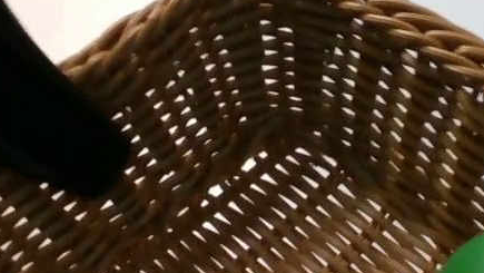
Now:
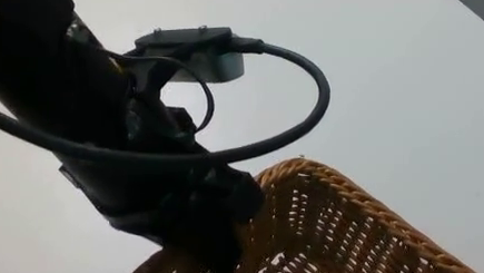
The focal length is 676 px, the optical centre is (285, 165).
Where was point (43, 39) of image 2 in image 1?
moved
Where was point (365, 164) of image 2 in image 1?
hidden
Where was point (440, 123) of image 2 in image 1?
out of view
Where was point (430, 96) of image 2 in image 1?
out of view
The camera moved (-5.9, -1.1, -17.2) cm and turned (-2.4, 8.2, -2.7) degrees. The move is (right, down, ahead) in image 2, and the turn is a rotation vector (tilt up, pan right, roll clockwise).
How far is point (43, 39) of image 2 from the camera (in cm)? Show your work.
In image 1: it moved, so can't triangulate
Estimated depth ≈ 30.8 cm
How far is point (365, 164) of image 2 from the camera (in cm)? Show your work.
In image 1: hidden, so can't triangulate
Estimated depth ≈ 58.1 cm
